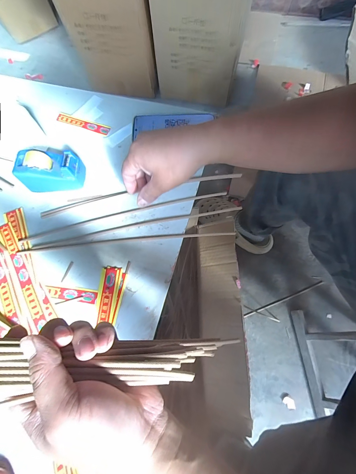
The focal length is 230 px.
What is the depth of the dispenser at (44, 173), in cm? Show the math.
Edge pixels: (12, 171), (85, 169)
Actual span ~ 12.6 cm
Apparent span = sqrt((85 - 12)**2 + (171 - 169)**2) = 73 px
Depth = focal length * actual span / apparent span = 230 * 12.6 / 73 = 39.7 cm
